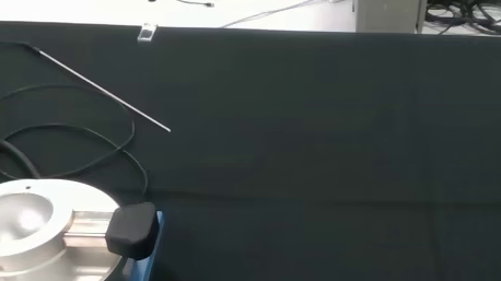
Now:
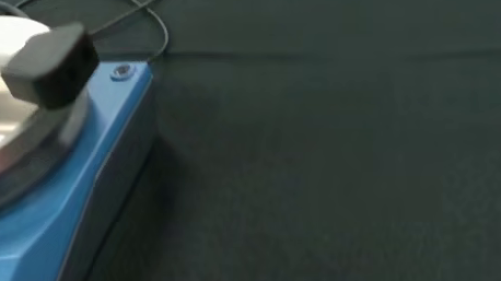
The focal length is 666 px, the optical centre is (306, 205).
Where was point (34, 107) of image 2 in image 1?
[119, 257]
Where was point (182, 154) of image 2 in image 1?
[177, 273]
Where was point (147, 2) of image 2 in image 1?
[122, 145]
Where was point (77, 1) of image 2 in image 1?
[60, 138]
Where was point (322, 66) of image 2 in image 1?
[268, 206]
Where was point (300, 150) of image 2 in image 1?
[263, 271]
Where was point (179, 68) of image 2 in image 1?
[161, 203]
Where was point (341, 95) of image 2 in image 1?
[286, 230]
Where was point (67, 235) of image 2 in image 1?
out of view
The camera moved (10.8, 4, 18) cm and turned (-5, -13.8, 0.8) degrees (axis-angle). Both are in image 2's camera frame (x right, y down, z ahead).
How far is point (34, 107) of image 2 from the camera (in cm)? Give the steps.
Match in image 1: (119, 257)
Lens distortion: small
Without the rotation = (119, 257) rotated by (5, 13.8, -0.8) degrees = (285, 199)
Shift in x = 285 - 34 = 251 px
Pixels from centre = 285 - 306 = -21 px
Depth = (focal length * move right - pixels from centre * move ahead) / shift = (666 * 10.8 - (-21) * 18) / 251 = (7192.8 - (-378)) / 251 = 7570.8 / 251 = 30.2 cm
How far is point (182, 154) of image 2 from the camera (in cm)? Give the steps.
Match in image 1: (177, 273)
Lens distortion: small
Without the rotation = (177, 273) rotated by (5, 13.8, -0.8) degrees = (340, 214)
Shift in x = 340 - 182 = 158 px
Pixels from centre = 340 - 306 = 34 px
Depth = (focal length * move right - pixels from centre * move ahead) / shift = (666 * 10.8 - 34 * 18) / 158 = (7192.8 - 612) / 158 = 6580.8 / 158 = 41.7 cm
